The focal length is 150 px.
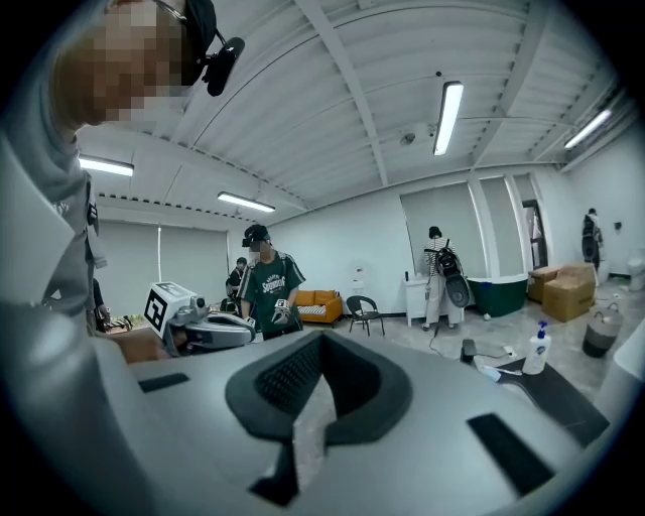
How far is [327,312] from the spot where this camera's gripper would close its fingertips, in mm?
2897

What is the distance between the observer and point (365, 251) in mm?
3071

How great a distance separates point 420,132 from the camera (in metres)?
1.25

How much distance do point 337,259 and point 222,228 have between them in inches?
120.61

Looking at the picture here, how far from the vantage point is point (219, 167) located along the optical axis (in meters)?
1.66

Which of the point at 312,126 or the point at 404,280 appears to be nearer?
the point at 312,126

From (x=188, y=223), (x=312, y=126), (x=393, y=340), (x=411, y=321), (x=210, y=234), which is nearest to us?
(x=312, y=126)

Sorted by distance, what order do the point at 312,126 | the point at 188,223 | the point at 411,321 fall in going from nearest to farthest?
1. the point at 312,126
2. the point at 411,321
3. the point at 188,223

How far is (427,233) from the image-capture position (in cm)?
261.4

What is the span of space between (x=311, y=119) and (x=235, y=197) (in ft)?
5.16

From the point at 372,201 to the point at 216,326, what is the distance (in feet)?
10.87

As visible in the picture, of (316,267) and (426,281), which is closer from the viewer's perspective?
(426,281)

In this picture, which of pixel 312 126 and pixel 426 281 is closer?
pixel 312 126

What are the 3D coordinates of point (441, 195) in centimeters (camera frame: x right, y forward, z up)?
(241.2, 247.4, 122.0)

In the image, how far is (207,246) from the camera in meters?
3.33

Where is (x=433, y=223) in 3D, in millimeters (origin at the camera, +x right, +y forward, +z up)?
(2202, 2566, 639)

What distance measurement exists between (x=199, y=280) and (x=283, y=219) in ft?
8.73

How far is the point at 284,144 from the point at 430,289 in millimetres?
2895

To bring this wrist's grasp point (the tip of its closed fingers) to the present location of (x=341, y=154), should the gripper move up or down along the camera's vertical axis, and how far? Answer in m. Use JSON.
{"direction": "up", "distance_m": 1.532}

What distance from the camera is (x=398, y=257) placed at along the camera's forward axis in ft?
9.07

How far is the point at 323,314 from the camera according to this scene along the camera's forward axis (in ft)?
9.28

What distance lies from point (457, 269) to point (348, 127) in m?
2.42

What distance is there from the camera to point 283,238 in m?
4.06

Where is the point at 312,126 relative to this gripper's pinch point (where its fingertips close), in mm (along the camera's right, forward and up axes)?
(-90, 1317, 1519)

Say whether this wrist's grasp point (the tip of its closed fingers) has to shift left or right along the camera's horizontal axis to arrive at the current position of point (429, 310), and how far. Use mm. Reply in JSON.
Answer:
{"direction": "right", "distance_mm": 1669}

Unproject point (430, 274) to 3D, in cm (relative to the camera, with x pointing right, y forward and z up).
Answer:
(166.9, 203.3, -28.9)

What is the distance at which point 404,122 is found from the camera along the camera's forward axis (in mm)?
1368
